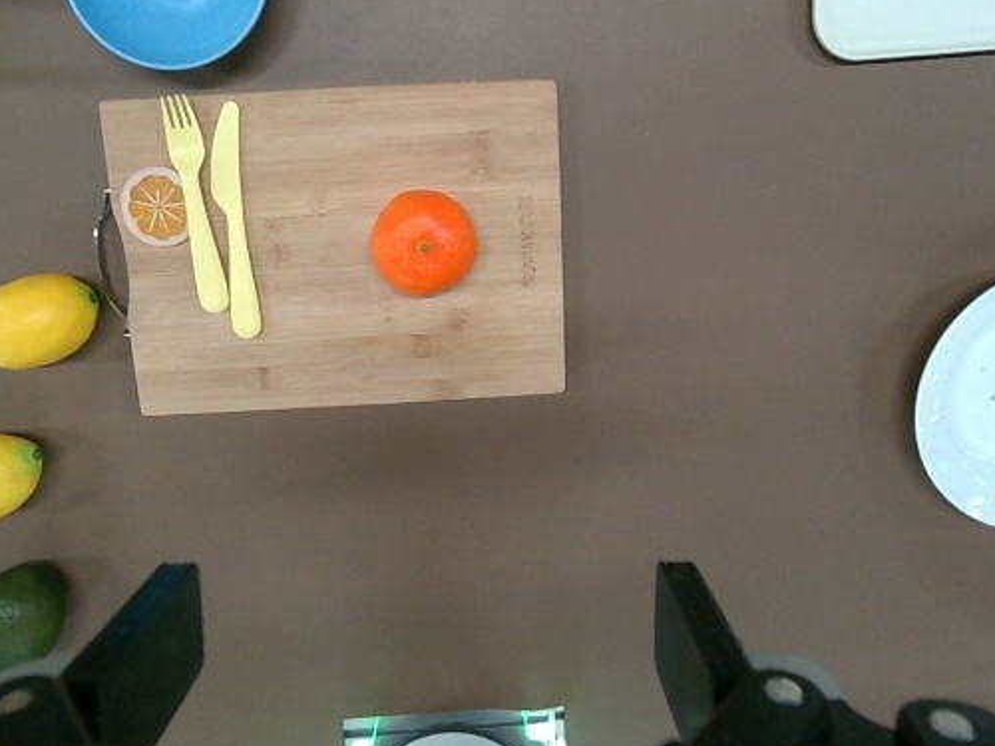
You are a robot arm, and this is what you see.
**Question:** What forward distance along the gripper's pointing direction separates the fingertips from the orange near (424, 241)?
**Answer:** I'd say 36.3 cm.

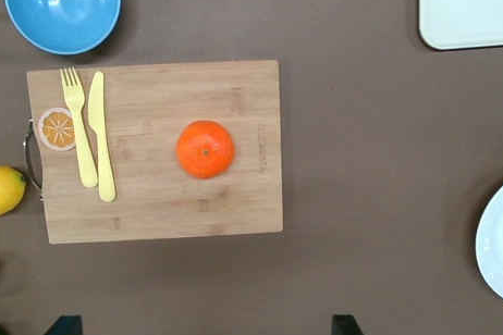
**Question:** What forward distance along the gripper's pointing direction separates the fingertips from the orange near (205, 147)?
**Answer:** I'd say 35.8 cm.

